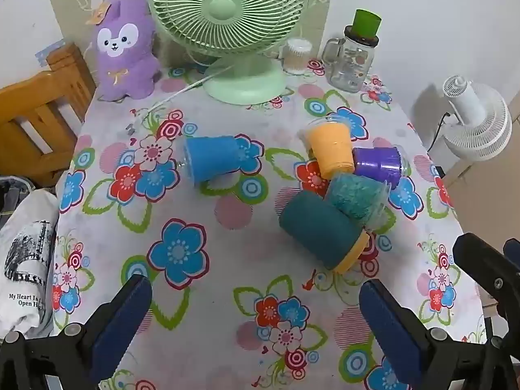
Q: To reach the green lid starting at the blue cup at (209,157), which would be the wrong way to move in the image, left or right?
A: left
Q: The purple cup at (381,164) is not as close as the purple plush toy to which side edge of the photo, right or left?
A: left
Q: Viewing this photo on a small screen that starts at the top and scrolls down, which of the purple cup at (381,164) or the green lid comes into view first?
A: the green lid
Q: Which side of the blue cup at (209,157), right or left in the camera view, faces away from the purple plush toy?
A: right
Q: If the green lid were nudged away from the picture's centre line, which way would it travel, right or left?
A: right
